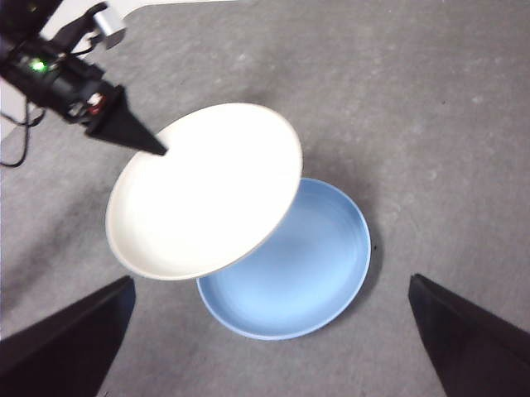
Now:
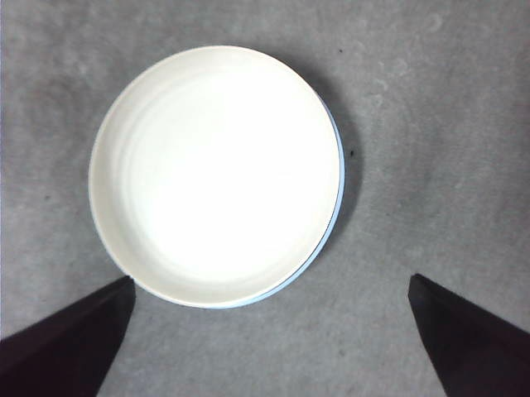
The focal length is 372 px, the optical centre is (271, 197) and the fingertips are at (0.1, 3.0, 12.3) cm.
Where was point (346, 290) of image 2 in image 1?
[368, 344]
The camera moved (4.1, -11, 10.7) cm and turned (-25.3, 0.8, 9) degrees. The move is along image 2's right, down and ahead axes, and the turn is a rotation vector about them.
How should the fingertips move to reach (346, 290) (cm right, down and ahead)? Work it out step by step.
Same point in image 1: (368, 344)
Lens distortion: small
Without the rotation = (368, 344) rotated by (25.3, -0.8, -9) degrees = (365, 158)
Shift in y = 158 - 290 = -132 px
Pixels from centre = 158 - 197 = -39 px
Depth = (focal length * move down - pixels from centre * move ahead) / shift = (372 * (-11) - (-39) * 10.7) / (-132) = (-4092 - (-417.3)) / (-132) = -3674.7 / (-132) = 27.8 cm
Right of the camera = (x - centre x) * depth / focal length = (346 - 271) * 27.8 / 372 = 5.6 cm
Down from the camera = (y - centre y) * depth / focal length = (290 - 197) * 27.8 / 372 = 7.0 cm
From the fingertips = (right, down, depth) - fingertips = (5.6, 7.0, 27.8) - (0.1, 3.0, 12.3) = (5.5, 4.0, 15.5) cm
If I closed now, would that point be between the fingertips? no
